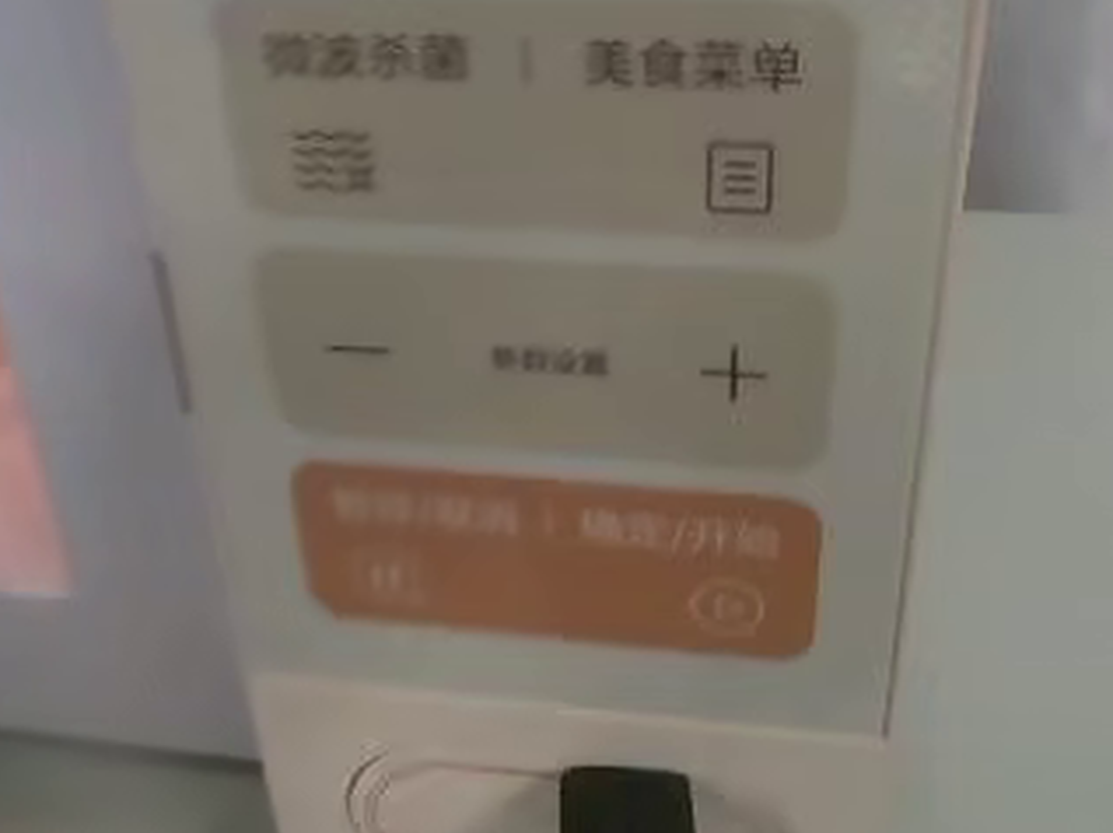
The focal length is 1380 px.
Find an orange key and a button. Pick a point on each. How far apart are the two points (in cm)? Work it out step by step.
Orange key: at (558, 561), depth ≈ 15.3 cm
Button: at (491, 824), depth ≈ 17.8 cm
Offset across the image ≈ 3.9 cm
Depth offset = 17.8 - 15.3 = 2.5 cm
Straight-line distance = √(offset across the image² + depth offset²) = √(3.9² + 2.5²) = 4.6 cm
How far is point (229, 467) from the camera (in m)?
0.15
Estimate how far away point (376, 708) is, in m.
0.17
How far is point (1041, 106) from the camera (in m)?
0.48
